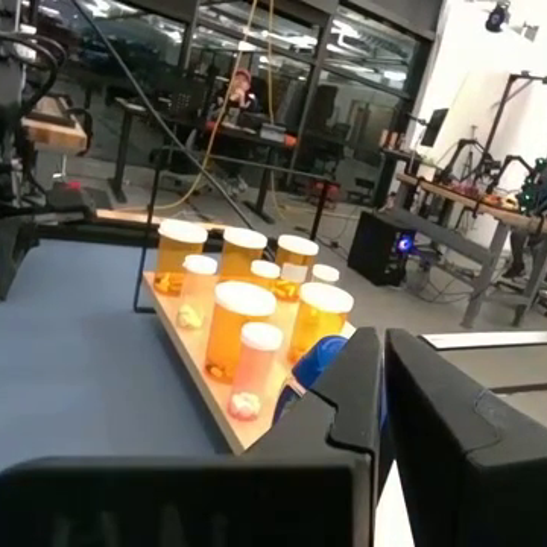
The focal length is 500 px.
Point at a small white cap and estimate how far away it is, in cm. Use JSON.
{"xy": [181, 230], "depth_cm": 47.2}
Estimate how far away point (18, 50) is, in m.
0.46
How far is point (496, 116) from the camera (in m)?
3.77
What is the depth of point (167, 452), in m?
0.34
